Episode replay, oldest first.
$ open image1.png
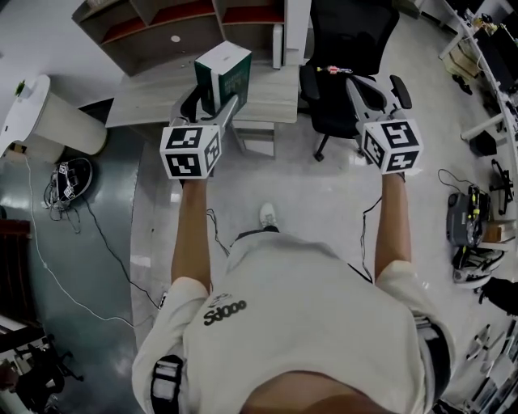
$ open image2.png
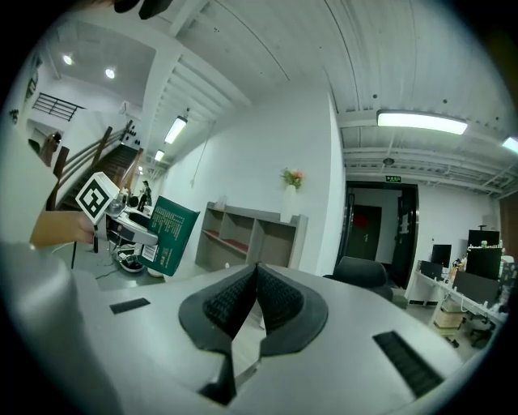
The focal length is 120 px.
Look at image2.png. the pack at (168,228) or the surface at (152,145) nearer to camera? the pack at (168,228)
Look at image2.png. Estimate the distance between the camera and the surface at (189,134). roughly 2.52 meters
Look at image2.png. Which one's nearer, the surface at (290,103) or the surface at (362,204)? the surface at (290,103)
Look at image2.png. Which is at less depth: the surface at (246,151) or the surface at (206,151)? the surface at (246,151)
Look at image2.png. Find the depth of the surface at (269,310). roughly 0.08 meters
